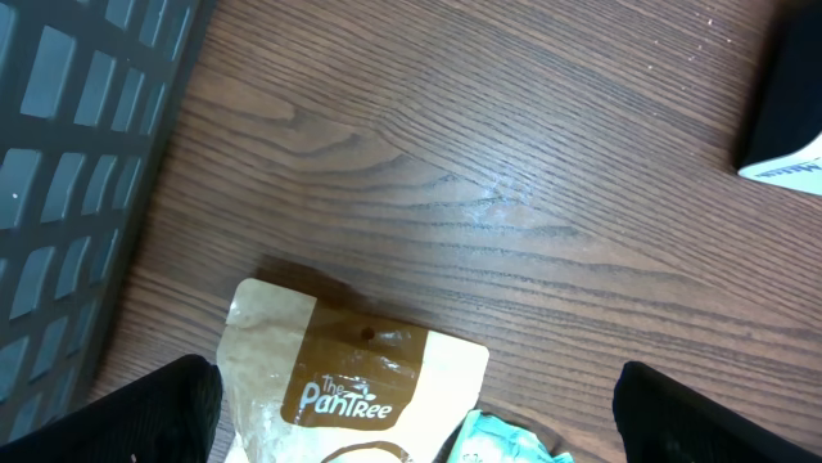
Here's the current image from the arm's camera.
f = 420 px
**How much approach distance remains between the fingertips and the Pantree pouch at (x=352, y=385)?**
approximately 97 mm

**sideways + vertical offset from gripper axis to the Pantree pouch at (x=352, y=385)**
32 mm to the left and 103 mm down

